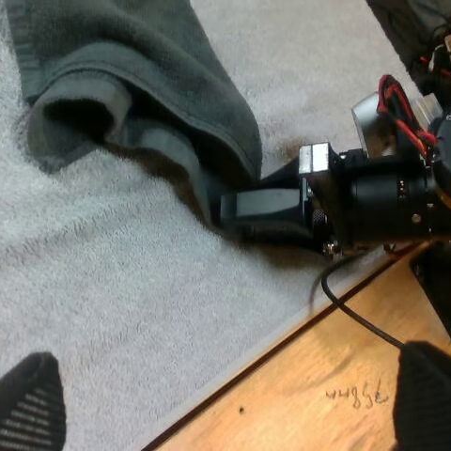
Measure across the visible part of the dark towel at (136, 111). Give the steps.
Real span ≈ 16.0 cm
Edge pixels: (32, 111), (250, 111)
Span in pixels = 250 - 32 = 218 px
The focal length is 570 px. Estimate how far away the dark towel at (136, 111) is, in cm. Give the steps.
Depth = focal length * real span / span in pixels = 570 * 16.0 / 218 = 41.8 cm
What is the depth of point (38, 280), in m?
0.363
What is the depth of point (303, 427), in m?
0.437
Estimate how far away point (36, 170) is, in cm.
38.8
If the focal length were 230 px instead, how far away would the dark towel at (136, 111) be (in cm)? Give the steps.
Depth = focal length * real span / span in pixels = 230 * 16.0 / 218 = 16.9 cm
